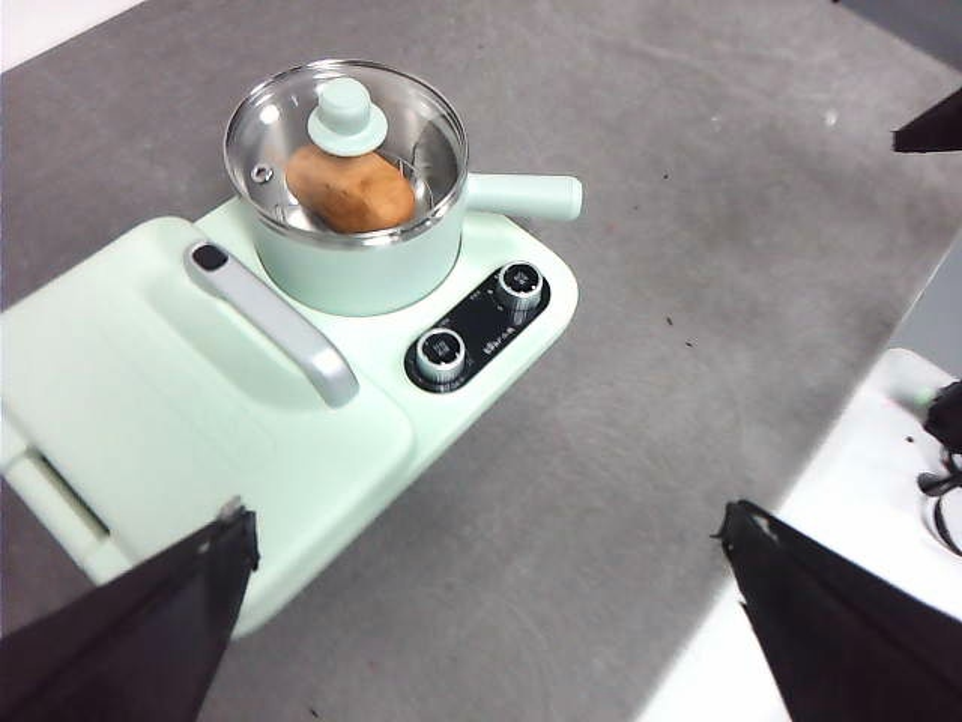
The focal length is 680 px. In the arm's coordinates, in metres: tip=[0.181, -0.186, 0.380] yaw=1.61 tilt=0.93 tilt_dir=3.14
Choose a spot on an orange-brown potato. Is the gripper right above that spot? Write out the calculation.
Orange-brown potato: at (350, 188)
Where the gripper would land: below the picture
Offset right in the picture: about -0.081 m
Offset up in the picture: about 0.291 m
Picture right, in the arm's axes = (cos(yaw), sin(yaw)) = (cos(1.61), sin(1.61)) = (-0.039, 0.999)
Picture up, in the arm's axes = (-sin(yaw), cos(yaw)) = (-0.999, -0.039)
Move = offset right * picture right + offset up * picture up = -0.081 * (-0.039, 0.999) + 0.291 * (-0.999, -0.039) = (-0.288, -0.092) m
Target = tip + move = (0.181, -0.186) + (-0.288, -0.092) = (-0.107, -0.278) m
Distance to move = sqrt((-0.288)^2 + (-0.092)^2) = 0.302 m
Lined up (within 0.02 m)? 0.302 >= 0.02, so no
